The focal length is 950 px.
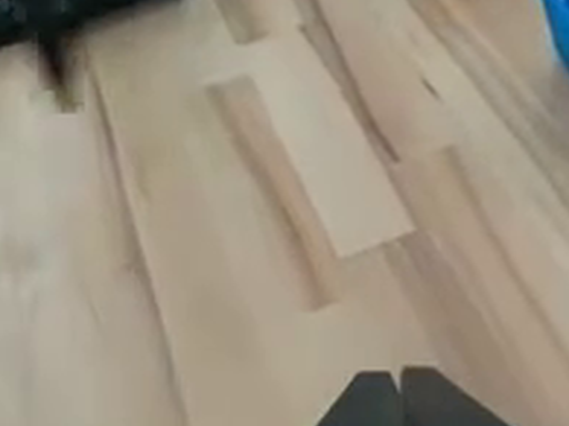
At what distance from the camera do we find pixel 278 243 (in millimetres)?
488

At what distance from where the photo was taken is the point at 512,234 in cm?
45.8

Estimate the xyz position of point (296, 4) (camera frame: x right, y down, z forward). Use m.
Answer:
(0.008, -0.140, 0.641)

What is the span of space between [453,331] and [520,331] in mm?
30

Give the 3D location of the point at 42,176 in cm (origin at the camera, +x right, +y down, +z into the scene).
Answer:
(-14.4, -2.1, 56.9)

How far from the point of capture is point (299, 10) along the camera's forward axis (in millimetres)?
635

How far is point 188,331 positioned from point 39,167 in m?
0.177

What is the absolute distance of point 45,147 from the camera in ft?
1.936

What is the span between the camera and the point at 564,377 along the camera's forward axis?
1.296ft

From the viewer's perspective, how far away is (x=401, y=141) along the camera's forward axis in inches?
20.54

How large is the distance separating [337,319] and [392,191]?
0.088 meters

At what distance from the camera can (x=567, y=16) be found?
48.2cm

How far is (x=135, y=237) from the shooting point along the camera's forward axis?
51.4 centimetres

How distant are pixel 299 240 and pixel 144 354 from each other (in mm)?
97

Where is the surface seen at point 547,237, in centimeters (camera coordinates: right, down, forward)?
(12.7, 1.2, 45.2)

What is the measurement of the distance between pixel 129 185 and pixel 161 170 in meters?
0.020

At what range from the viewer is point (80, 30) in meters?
0.677
